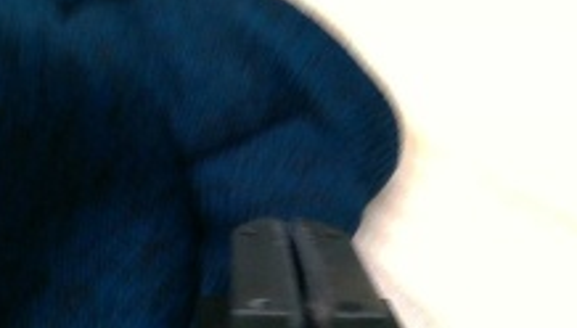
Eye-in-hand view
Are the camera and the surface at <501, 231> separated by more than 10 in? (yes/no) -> no
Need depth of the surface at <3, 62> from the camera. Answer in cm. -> 9.5 cm.
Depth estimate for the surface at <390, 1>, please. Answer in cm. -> Around 17.4 cm.
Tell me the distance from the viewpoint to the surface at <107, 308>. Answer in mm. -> The camera is 94 mm from the surface at <107, 308>.
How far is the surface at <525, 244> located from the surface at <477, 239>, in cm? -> Approximately 1.1 cm.
